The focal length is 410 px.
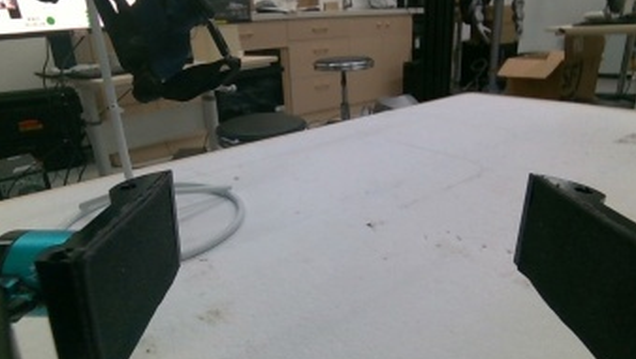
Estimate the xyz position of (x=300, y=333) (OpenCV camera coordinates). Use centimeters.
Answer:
(-0.9, 7.2, 19.3)

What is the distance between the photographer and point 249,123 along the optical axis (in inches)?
55.59

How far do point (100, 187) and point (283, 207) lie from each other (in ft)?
0.618

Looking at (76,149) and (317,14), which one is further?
(317,14)

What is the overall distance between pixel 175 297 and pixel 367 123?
0.396 m

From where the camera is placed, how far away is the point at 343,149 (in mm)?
459

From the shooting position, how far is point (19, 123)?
2243 mm

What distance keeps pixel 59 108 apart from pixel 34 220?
2413 millimetres

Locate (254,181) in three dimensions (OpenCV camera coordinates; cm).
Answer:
(-5.9, 0.2, 37.7)

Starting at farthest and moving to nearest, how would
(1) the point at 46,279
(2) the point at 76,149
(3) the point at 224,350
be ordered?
(2) the point at 76,149, (3) the point at 224,350, (1) the point at 46,279

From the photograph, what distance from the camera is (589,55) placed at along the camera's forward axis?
223.5 cm

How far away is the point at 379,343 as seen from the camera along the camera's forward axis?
0.185 metres

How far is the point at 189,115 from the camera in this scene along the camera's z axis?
1.976 meters

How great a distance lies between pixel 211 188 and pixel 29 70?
2.824 m

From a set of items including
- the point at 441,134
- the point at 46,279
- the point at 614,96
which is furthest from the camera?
the point at 614,96

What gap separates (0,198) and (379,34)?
278.9cm

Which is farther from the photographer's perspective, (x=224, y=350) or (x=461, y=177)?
(x=461, y=177)

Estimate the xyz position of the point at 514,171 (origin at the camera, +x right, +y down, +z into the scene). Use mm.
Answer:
(177, -7, 371)

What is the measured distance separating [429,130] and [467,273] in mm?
310

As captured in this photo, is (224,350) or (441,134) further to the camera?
(441,134)

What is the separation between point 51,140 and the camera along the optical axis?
92.75 inches

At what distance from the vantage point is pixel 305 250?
0.857 feet

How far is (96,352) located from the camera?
2.49 inches
